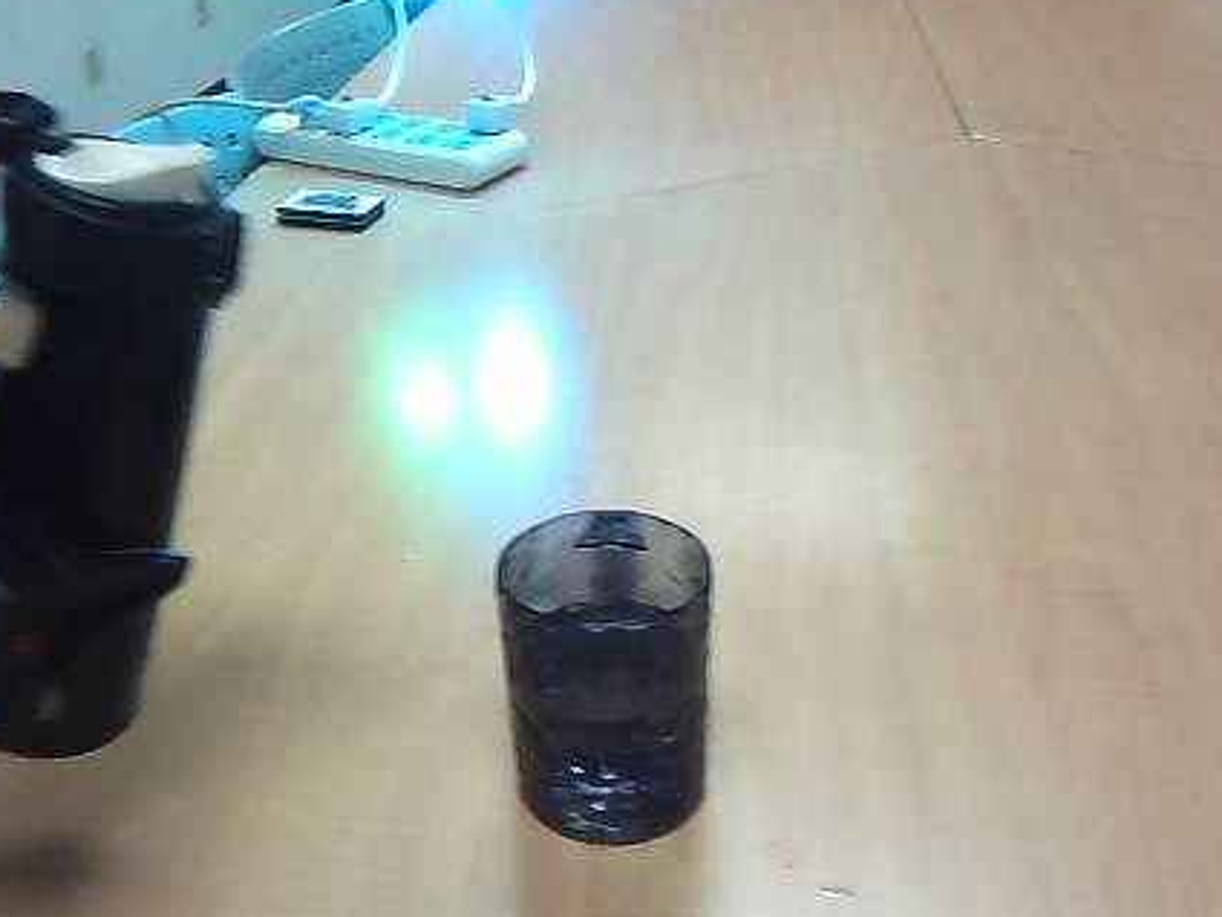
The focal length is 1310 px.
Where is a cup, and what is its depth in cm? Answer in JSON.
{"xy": [603, 676], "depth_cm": 44.1}
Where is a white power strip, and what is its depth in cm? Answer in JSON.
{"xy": [393, 142], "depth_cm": 124.5}
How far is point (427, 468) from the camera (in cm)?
74.0
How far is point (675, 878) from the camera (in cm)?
45.9
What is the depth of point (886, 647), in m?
0.571
